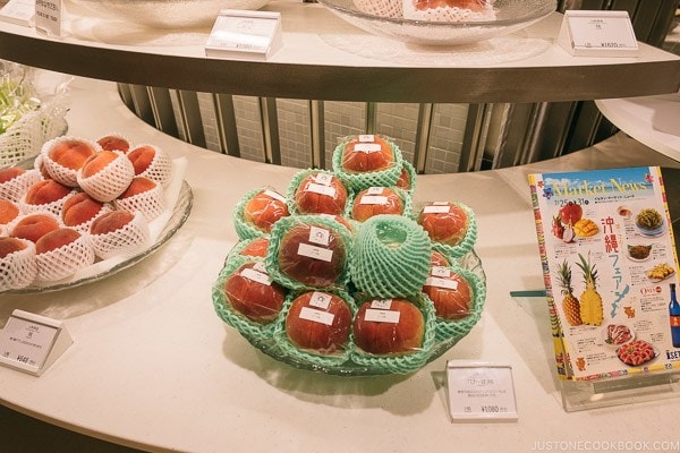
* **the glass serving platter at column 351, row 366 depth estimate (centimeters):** 89.2
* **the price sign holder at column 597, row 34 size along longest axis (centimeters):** 9.0
